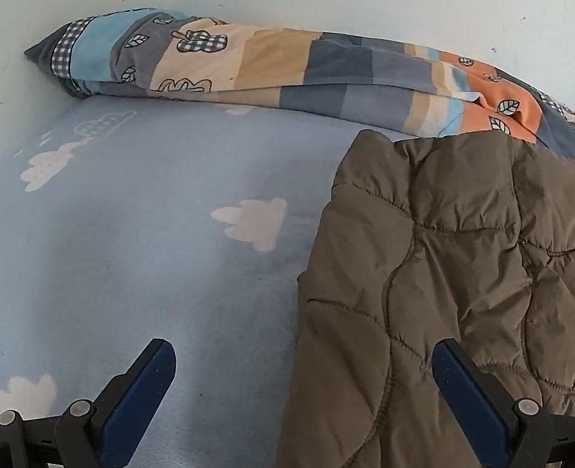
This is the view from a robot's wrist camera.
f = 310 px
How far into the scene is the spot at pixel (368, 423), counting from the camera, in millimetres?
107
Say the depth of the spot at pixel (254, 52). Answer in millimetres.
483
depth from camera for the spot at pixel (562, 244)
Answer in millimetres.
150
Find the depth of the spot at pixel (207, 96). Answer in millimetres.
522
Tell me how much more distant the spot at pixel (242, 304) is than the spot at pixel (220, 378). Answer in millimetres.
47
